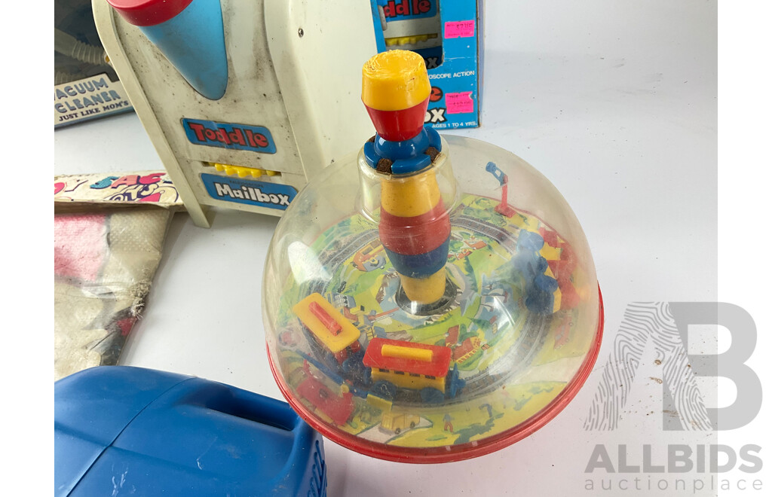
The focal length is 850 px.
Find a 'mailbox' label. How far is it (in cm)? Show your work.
Position in the image: (249, 191)
Endpoints: (203, 184), (293, 198)
Size in pixels = sqrt((293 - 203)^2 + (198 - 184)^2) = 91 px
Actual size ≈ 8.0 cm
Distance = focal length * actual size / size in pixels = 850 * 8.0 / 91 = 74.7 cm
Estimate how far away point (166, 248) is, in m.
0.793
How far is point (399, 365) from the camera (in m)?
0.553
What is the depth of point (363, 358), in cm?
56.6
